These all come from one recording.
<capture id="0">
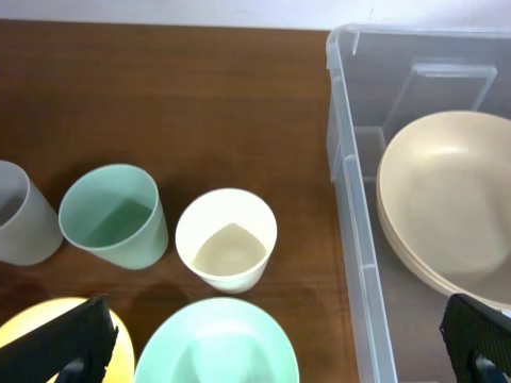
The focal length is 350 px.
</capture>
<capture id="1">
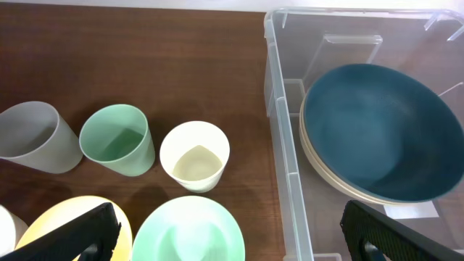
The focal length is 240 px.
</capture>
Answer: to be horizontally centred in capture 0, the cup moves right.
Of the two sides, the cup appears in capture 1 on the left.
